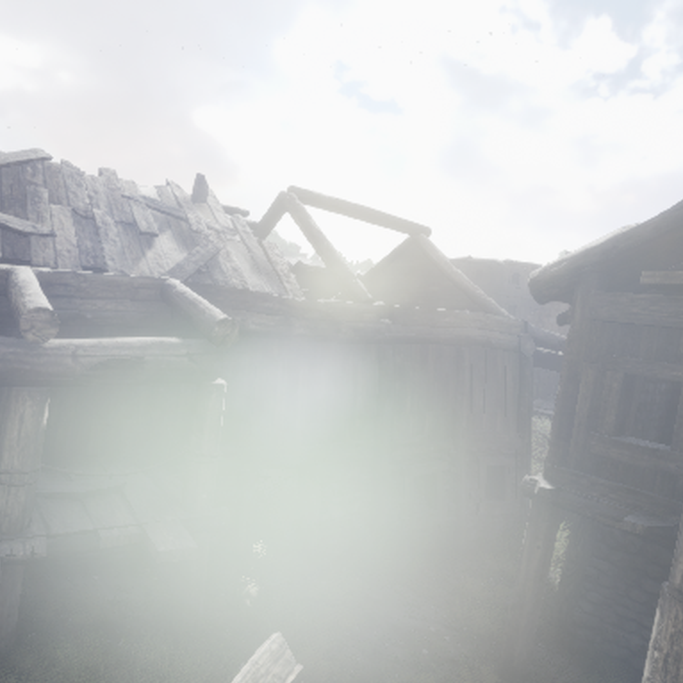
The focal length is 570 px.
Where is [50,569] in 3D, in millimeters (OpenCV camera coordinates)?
(-4493, 3518, 8758)

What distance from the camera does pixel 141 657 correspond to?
6.55 m

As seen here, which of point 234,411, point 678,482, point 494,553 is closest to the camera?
point 678,482

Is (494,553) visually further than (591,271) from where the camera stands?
Yes

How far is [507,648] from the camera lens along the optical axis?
29.1 feet

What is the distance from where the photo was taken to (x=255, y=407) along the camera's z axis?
10.6 metres

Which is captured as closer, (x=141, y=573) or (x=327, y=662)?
(x=327, y=662)

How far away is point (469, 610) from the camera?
34.9 feet

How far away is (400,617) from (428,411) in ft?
15.2

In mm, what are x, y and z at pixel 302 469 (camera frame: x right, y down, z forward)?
(-799, 2557, 11428)

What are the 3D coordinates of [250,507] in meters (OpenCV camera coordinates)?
(-1.70, 3.07, 10.60)

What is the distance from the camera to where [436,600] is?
434 inches

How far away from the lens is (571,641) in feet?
34.2

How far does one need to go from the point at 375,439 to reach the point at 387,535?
198 cm

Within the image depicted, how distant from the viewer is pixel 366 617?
9.71m

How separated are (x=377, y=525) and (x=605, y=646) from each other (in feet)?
14.8

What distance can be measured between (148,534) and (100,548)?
558mm

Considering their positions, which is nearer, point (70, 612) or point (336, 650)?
point (70, 612)

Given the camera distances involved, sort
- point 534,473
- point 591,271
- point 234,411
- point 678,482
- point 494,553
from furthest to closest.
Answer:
point 534,473, point 494,553, point 234,411, point 591,271, point 678,482

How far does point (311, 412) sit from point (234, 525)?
253 centimetres

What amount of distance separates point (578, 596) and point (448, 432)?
4.36m

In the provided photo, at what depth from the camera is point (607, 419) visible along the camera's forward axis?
27.1ft

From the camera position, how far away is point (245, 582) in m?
9.89
